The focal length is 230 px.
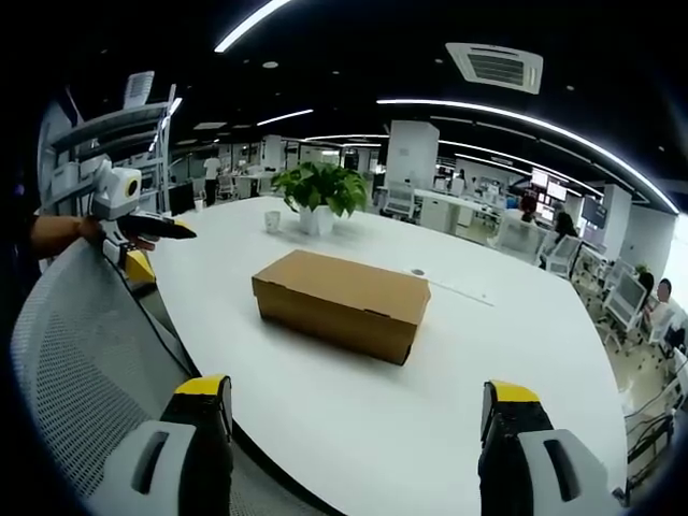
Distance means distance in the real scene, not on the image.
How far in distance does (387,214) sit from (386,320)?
354.3cm

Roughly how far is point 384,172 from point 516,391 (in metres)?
6.055

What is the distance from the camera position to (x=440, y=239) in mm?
1036

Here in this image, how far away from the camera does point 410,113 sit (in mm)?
4333

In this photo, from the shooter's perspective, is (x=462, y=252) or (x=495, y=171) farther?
(x=495, y=171)

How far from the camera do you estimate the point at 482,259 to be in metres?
0.851

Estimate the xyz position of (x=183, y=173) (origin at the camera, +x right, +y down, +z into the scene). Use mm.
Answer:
(-4921, -2939, 4629)

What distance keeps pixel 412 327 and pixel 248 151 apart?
23.583 ft

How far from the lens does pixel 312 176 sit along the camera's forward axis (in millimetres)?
756

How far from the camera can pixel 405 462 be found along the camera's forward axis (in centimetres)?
19.7

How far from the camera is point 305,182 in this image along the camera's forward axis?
30.35 inches

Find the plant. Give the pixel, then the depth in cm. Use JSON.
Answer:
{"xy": [319, 194], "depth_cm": 74.5}

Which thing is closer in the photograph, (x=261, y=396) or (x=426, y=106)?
(x=261, y=396)

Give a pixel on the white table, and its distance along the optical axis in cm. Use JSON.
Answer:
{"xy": [516, 355], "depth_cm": 36.1}

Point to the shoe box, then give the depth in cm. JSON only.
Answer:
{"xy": [344, 302], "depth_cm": 34.0}

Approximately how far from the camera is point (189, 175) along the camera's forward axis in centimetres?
477.3

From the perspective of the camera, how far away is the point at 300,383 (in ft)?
0.981

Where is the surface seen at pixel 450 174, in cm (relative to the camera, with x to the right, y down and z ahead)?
(274.0, -289.4, 561.5)

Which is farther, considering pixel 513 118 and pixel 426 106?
pixel 426 106

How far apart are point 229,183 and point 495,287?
5.766 meters
